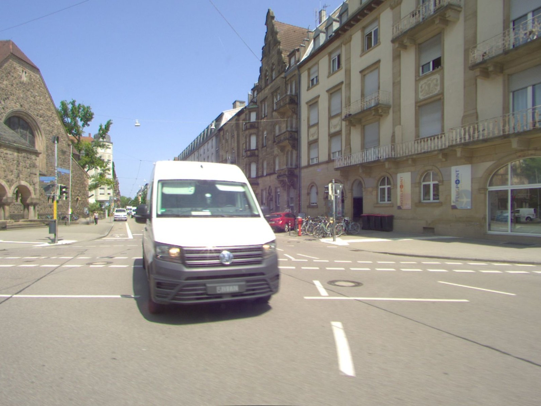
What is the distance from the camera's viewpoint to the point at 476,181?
17126 mm

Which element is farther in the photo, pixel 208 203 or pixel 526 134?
pixel 526 134

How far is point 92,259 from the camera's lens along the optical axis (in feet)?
35.7

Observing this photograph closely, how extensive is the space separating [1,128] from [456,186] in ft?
114

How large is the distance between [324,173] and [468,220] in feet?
44.7

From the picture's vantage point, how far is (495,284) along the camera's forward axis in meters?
7.59

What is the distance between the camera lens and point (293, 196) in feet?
115

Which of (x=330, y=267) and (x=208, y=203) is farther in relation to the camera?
(x=330, y=267)

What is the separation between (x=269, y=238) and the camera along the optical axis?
5250 millimetres

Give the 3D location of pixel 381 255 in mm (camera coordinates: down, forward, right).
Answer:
(2025, 13375, 4409)

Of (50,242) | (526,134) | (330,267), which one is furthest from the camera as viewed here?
(50,242)

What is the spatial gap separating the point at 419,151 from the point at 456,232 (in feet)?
16.0

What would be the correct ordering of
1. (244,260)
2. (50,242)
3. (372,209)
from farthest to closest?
(372,209) > (50,242) > (244,260)

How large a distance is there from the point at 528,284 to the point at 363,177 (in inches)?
691

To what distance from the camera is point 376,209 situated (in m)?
23.6

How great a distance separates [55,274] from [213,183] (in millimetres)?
5289

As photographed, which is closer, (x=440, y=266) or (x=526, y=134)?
(x=440, y=266)

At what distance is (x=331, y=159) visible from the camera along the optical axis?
29.1 m

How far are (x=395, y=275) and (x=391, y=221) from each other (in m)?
14.0

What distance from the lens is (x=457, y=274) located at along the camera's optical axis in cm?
894

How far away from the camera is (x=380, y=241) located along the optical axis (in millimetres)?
17737

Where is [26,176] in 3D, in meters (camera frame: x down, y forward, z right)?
(-2.28, 28.68, -21.67)

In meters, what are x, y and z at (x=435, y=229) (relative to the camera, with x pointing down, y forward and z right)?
(1.46, 19.25, 9.38)
